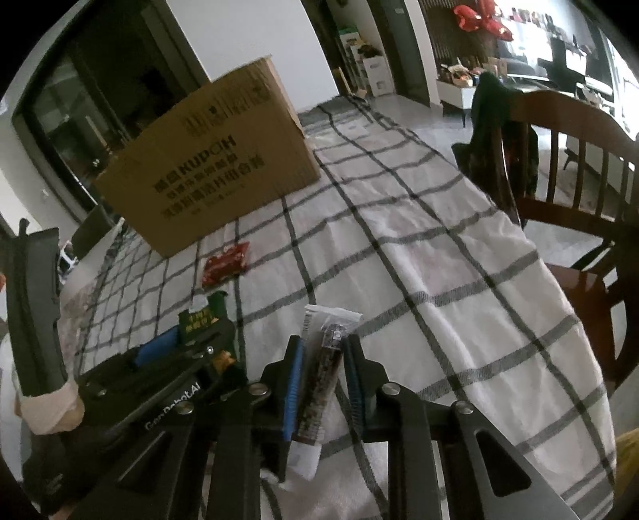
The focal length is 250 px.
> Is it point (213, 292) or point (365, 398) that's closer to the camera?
point (365, 398)
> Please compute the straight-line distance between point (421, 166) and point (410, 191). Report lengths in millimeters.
44 millimetres
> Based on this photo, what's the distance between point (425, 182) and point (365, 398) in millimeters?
198 millimetres
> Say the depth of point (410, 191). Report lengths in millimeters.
202 millimetres
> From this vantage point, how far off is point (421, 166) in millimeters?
218 millimetres
